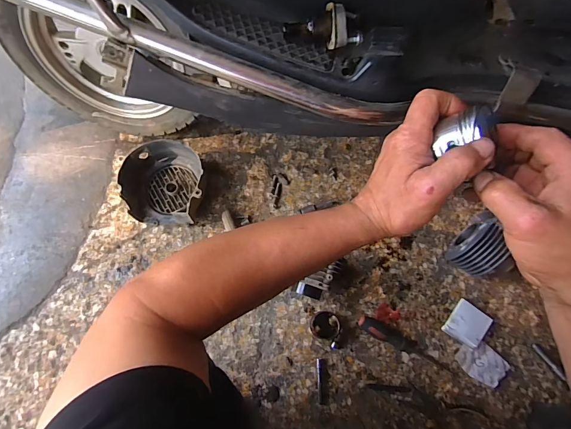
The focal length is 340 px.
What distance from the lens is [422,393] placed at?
0.619 meters

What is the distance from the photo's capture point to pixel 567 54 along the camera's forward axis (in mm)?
479

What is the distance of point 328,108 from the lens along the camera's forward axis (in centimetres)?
33.9

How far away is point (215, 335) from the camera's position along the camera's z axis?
647mm

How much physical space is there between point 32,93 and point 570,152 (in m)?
1.035

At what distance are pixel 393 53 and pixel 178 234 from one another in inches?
21.00

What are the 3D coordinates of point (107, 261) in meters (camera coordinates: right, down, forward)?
(-0.376, 0.099, 0.685)

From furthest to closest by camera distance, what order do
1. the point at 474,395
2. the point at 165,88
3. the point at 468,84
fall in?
the point at 474,395
the point at 468,84
the point at 165,88

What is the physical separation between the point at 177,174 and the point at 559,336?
26.63 inches

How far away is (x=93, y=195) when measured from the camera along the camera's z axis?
28.67 inches

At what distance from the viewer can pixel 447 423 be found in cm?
60.6

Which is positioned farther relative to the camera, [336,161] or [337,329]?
[336,161]

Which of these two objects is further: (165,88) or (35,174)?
(35,174)

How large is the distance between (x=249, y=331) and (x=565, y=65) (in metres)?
0.631

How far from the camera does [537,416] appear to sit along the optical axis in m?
0.610

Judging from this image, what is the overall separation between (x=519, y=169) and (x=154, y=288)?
12.74 inches

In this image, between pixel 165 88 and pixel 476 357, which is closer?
pixel 165 88

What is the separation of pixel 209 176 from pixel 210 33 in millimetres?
447

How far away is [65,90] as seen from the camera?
0.668 metres

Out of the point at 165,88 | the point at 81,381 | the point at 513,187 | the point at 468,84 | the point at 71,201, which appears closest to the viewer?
the point at 81,381

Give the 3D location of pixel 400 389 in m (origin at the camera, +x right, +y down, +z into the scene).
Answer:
(0.212, 0.326, 0.623)

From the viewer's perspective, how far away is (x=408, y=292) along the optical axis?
2.239 feet

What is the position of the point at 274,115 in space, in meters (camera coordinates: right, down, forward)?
(-0.014, -0.105, 0.368)
